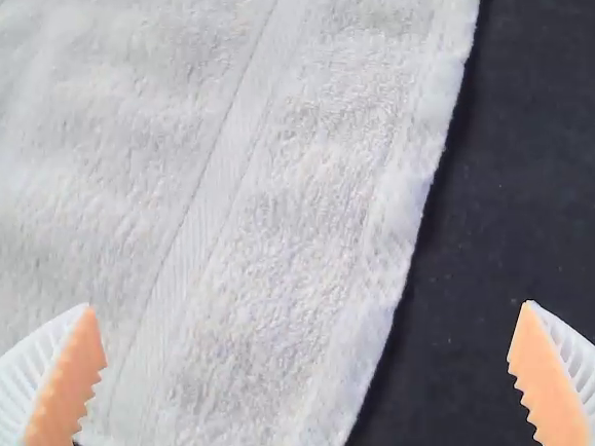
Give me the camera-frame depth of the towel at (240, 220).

0.213 metres

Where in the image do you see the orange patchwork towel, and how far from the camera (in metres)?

no orange patchwork towel in view

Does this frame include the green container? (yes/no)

no

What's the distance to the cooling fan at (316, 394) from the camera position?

no cooling fan in this image

